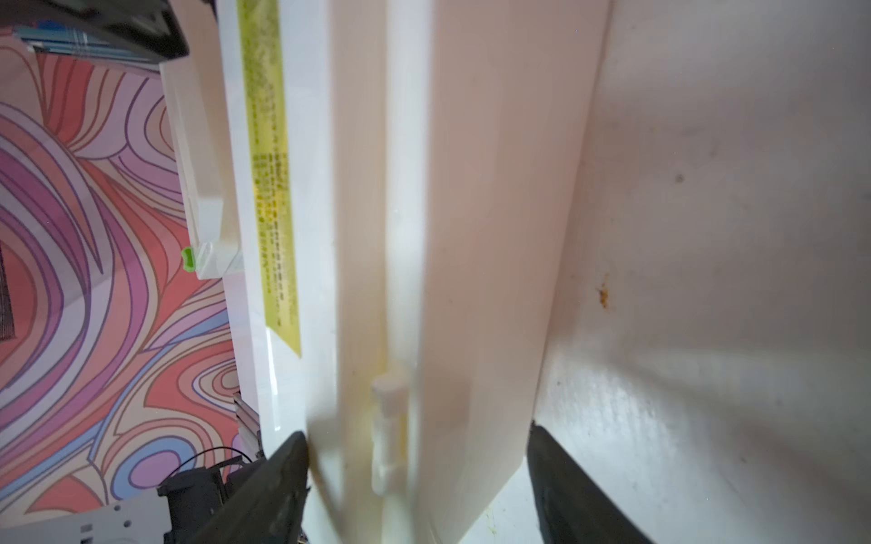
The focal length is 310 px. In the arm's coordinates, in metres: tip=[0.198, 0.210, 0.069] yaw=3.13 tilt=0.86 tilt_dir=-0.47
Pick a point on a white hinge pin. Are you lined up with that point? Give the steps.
White hinge pin: at (388, 400)
Where the gripper would land if lowered vertically: (425, 445)
Gap right in the picture ~ 0.009 m (measured parallel to the ground, though from here the point appears left of the landing spot)
Gap up in the picture ~ 0.025 m
Picture right, in the arm's axes = (cos(yaw), sin(yaw)) = (cos(3.13), sin(3.13)) = (-1.000, 0.012)
Picture up, in the arm's axes = (-sin(yaw), cos(yaw)) = (-0.012, -1.000)
Move = gap right * picture right + gap up * picture up = 0.009 * (-1.000, 0.012) + 0.025 * (-0.012, -1.000) = (-0.009, -0.025) m
Goal = tip + move = (0.198, 0.210) + (-0.009, -0.025) = (0.189, 0.185) m
Length of the move = sqrt((-0.009)**2 + (-0.025)**2) = 0.027 m
Lined up (within 0.02 m)? 0.027 >= 0.02, so no
